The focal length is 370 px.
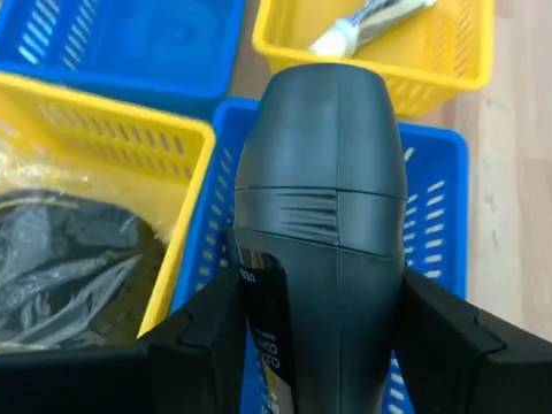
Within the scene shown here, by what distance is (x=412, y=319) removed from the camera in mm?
80

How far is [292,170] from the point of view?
8.1cm

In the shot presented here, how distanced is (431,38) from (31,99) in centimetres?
23.0

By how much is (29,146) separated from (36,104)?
0.091ft

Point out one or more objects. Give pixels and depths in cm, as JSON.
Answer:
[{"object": "grey packet", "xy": [33, 259], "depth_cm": 16.5}, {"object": "dark grey bottle", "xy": [322, 197], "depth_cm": 7.9}]

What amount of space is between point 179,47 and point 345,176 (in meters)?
0.20

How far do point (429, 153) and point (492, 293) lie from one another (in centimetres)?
9.4

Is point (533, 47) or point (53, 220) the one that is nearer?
point (53, 220)

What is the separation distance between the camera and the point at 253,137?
9.2 cm

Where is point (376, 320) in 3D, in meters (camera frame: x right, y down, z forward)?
(0.022, 0.025, 0.081)

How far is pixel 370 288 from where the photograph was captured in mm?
79

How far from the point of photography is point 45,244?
0.549 feet

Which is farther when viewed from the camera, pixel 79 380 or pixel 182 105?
pixel 182 105

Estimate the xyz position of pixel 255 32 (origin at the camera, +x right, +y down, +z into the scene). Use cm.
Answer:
(-0.9, -8.2, 17.5)

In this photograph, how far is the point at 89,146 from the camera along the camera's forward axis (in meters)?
0.20

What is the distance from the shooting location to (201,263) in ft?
0.50

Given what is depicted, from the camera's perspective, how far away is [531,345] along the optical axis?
59 millimetres

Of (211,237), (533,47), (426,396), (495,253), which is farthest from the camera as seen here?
(533,47)
